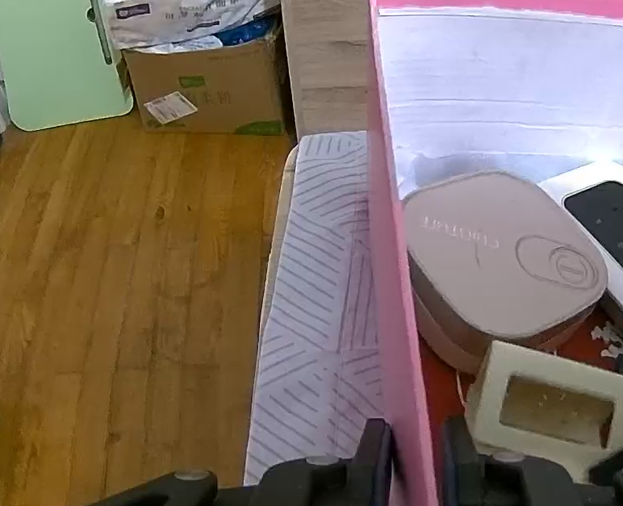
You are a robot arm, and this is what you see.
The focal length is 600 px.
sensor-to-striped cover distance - 23.7 centimeters
